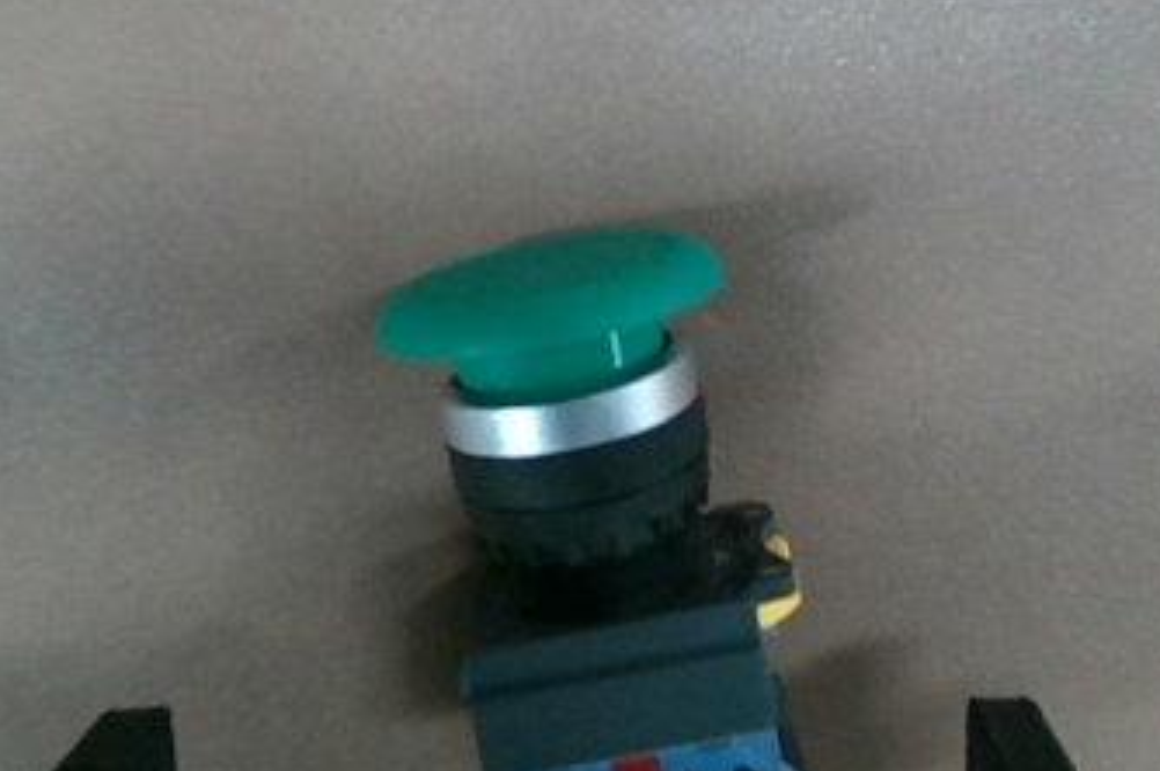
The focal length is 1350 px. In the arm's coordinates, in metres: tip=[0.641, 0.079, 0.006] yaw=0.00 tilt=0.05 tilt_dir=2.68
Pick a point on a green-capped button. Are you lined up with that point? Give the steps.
Green-capped button: at (585, 543)
Going straight down, the gripper lands at: (572, 727)
Offset right in the picture ≈ 0.003 m
Offset up in the picture ≈ 0.027 m
Picture right, in the arm's axes = (cos(yaw), sin(yaw)) = (cos(0.00), sin(0.00)) = (1.000, 0.000)
Picture up, in the arm's axes = (-sin(yaw), cos(yaw)) = (0.000, 1.000)
Move = offset right * picture right + offset up * picture up = 0.003 * (1.000, 0.000) + 0.027 * (0.000, 1.000) = (0.003, 0.027) m
Target = tip + move = (0.641, 0.079) + (0.003, 0.027) = (0.644, 0.106) m
Distance to move = sqrt(0.003^2 + 0.027^2) = 0.027 m
Lined up (within 0.02 m)? 0.027 >= 0.02, so no
